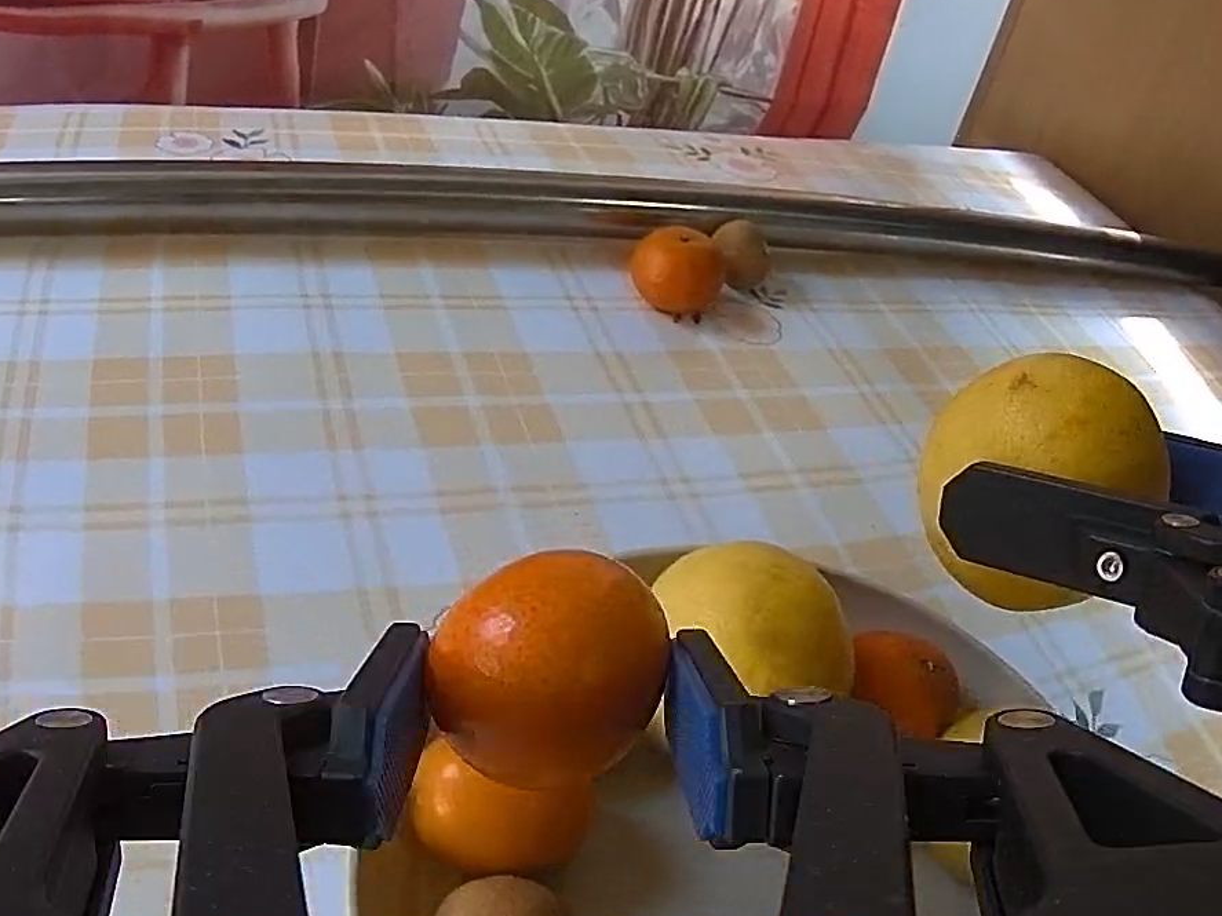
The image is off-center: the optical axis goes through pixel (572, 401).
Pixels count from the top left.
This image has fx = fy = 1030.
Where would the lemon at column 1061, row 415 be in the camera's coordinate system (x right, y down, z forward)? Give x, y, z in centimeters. (10.3, 0.2, 18.5)
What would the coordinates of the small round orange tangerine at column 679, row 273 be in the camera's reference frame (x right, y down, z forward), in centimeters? (5.5, -5.1, 40.2)
